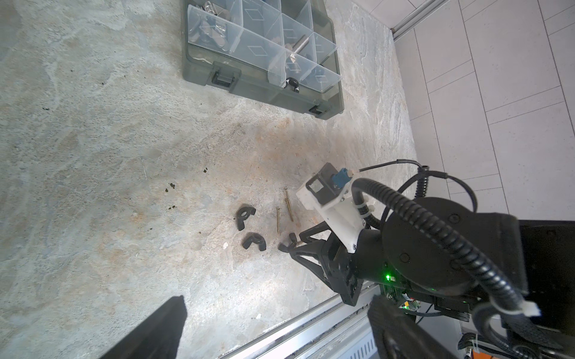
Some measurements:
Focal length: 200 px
range to the silver bolt seen at (300, 43) ... 38.4 cm
distant one of the containers seen at (258, 51), point (380, 169) ... Point (380, 169)
the containers seen at (258, 51) ↔ the silver bolt seen at (300, 43) distance ... 10.7 cm
far object point (71, 74) vs point (403, 173) ... Point (403, 173)
camera range to point (276, 15) ... 34.2 cm
point (107, 220) depth ... 21.8 cm
